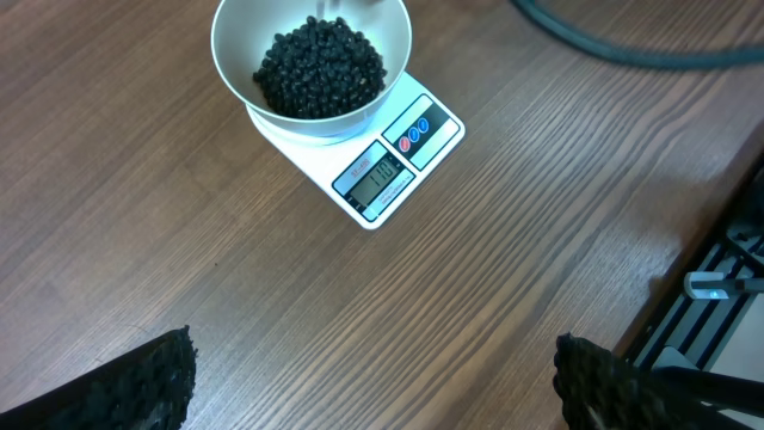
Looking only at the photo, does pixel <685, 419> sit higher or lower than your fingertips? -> In the photo, pixel <685, 419> appears lower than the fingertips.
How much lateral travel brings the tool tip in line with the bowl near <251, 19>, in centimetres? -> Close to 12.1 cm to the left.
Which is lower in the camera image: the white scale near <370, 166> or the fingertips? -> The fingertips are lower in the camera image.
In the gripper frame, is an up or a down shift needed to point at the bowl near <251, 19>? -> Move the gripper up.
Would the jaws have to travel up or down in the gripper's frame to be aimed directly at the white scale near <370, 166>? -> It's down.
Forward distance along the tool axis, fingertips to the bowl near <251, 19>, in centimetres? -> 32.5 cm.
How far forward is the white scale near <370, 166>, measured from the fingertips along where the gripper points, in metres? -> About 0.294 m.
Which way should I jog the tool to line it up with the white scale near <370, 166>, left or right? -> I'd say left.
